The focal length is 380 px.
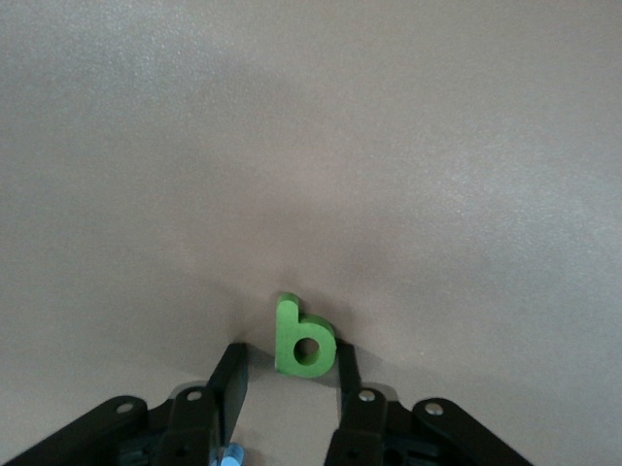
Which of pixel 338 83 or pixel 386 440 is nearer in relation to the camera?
pixel 386 440

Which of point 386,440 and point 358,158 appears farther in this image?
point 358,158

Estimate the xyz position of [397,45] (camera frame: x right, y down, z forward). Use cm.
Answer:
(2.8, -6.5, 12.7)

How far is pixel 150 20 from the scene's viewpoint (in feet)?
0.414

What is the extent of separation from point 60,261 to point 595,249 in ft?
0.674

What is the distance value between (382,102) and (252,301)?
8.9 centimetres

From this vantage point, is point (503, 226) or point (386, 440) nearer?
point (386, 440)

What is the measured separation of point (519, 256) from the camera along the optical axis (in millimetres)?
143

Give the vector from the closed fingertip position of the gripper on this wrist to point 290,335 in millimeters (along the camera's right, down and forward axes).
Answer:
(1, -26, -25)

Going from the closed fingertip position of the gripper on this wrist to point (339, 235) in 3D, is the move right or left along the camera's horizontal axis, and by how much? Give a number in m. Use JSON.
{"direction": "right", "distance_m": 0.020}

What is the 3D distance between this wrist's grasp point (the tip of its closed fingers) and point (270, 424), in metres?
0.020

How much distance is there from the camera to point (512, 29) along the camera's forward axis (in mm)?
125

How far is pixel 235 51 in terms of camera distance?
12.8cm

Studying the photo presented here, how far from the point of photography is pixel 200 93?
13.1 centimetres

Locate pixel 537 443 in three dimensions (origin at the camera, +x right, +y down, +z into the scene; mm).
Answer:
(96, 89, 161)

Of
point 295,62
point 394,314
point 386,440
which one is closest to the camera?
point 386,440

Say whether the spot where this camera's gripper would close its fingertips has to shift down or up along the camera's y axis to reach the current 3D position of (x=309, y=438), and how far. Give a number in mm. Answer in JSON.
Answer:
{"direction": "down", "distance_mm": 25}

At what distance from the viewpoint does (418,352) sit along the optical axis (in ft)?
0.499

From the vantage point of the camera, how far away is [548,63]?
0.127 meters

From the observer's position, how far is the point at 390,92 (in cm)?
13.0

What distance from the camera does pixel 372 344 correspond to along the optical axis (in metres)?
0.151

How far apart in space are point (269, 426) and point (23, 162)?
0.465 ft

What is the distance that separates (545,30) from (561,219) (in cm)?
6.6

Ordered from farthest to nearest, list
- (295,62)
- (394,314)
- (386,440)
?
(394,314), (295,62), (386,440)

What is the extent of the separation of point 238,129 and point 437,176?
0.074 metres

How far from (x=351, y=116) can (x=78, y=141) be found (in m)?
0.099

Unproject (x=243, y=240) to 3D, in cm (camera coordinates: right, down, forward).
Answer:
(-2.7, 0.1, 14.3)
